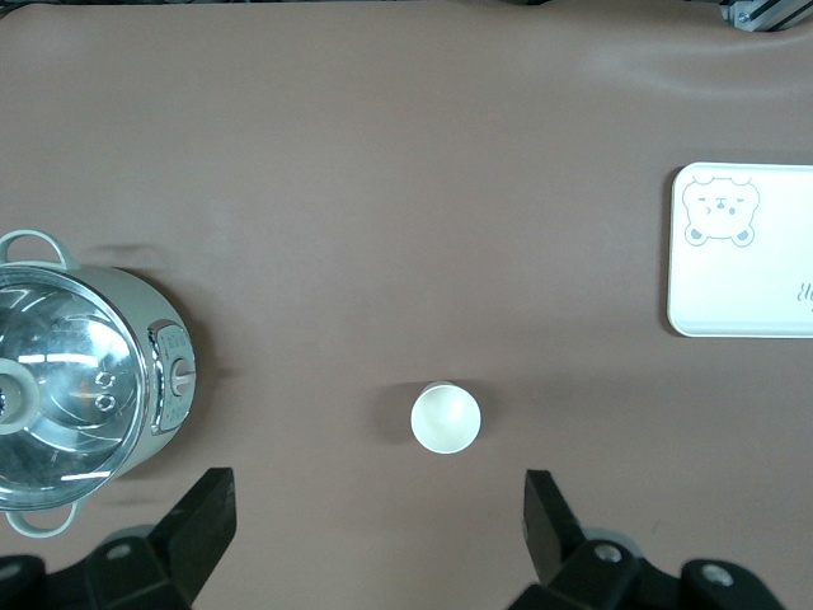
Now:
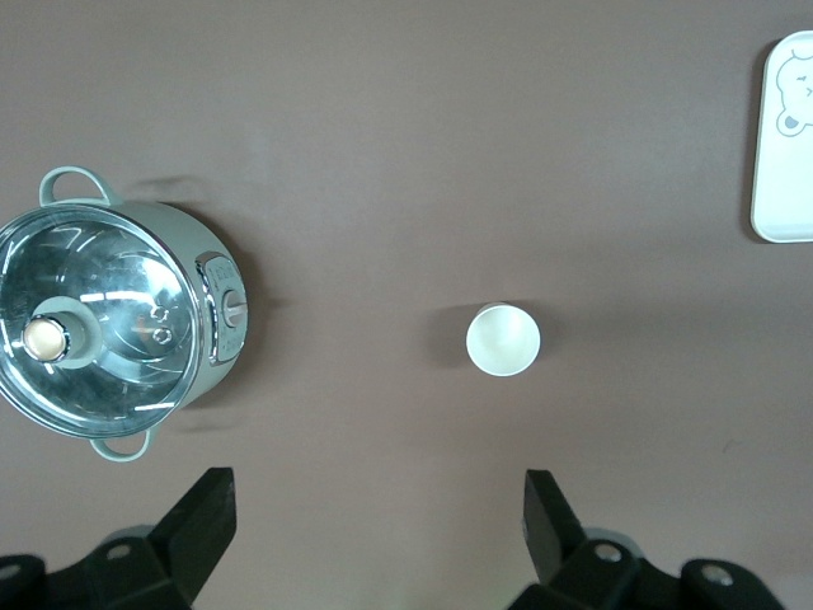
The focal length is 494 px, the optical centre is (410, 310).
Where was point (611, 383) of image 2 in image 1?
[548, 462]
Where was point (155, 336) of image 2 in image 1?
[98, 402]
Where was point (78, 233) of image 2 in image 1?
[25, 293]
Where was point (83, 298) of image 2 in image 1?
[21, 359]
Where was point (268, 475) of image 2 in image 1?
hidden
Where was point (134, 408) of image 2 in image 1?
[61, 478]
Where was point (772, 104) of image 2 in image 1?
[680, 218]
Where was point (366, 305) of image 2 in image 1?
[315, 379]
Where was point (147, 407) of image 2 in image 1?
[78, 476]
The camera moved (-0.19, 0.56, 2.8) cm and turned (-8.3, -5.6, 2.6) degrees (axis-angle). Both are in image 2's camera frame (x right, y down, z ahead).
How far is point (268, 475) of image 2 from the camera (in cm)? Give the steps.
Match in image 1: hidden, so can't triangulate
Depth by eye ≈ 65.6 cm
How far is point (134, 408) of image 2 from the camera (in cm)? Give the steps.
Match in image 1: (61, 478)
Lens distortion: small
Without the rotation = (61, 478) rotated by (8.3, 5.6, -2.6) degrees = (146, 407)
Parallax in x = 146 - 134 = 12 px
Pixels from centre = 146 - 410 = -264 px
Depth = (focal length * move right - pixels from centre * move ahead) / parallax = (494 * (-0.19) - (-264) * 2.8) / 12 = (-93.86 - (-739.2)) / 12 = 645.34 / 12 = 53.8 cm
